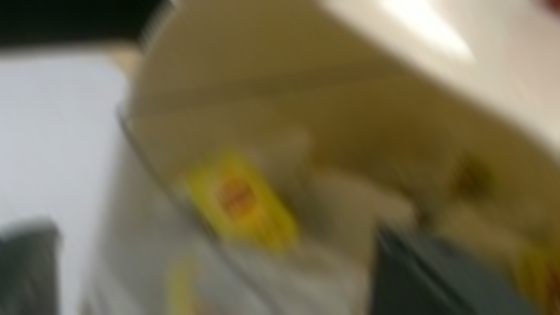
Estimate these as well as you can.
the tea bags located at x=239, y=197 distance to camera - 191 mm
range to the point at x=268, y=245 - 186 mm
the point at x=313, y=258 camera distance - 188 mm
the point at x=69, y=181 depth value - 410 mm
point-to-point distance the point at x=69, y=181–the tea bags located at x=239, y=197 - 248 mm
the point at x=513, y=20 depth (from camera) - 158 mm
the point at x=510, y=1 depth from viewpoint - 170 mm
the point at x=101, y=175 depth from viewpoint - 429 mm
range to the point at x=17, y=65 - 503 mm
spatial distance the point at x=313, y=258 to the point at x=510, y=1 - 75 mm
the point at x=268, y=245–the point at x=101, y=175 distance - 266 mm
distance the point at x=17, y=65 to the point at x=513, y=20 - 423 mm
